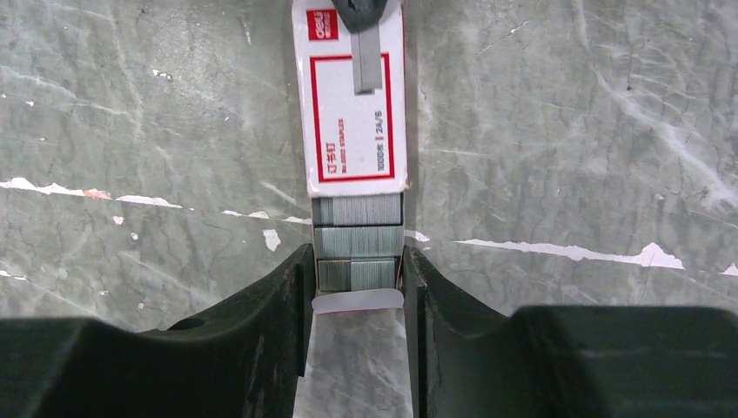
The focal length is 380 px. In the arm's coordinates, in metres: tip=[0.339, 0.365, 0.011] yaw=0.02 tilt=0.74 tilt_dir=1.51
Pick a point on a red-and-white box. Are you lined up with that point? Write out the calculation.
Red-and-white box: at (354, 141)
Going straight down, the gripper lands at: (361, 254)
Gap right in the picture ≈ -0.002 m
Gap up in the picture ≈ 0.044 m
Picture right, in the arm's axes = (cos(yaw), sin(yaw)) = (cos(0.02), sin(0.02)) = (1.000, 0.020)
Picture up, in the arm's axes = (-sin(yaw), cos(yaw)) = (-0.020, 1.000)
Move = gap right · picture right + gap up · picture up = -0.002 · (1.000, 0.020) + 0.044 · (-0.020, 1.000) = (-0.003, 0.044) m
New position = tip + move = (0.339, 0.365) + (-0.003, 0.044) = (0.336, 0.409) m
Distance to move = √((-0.003)² + 0.044²) = 0.044 m
Lined up (within 0.02 m)? 0.044 ≥ 0.02, so no
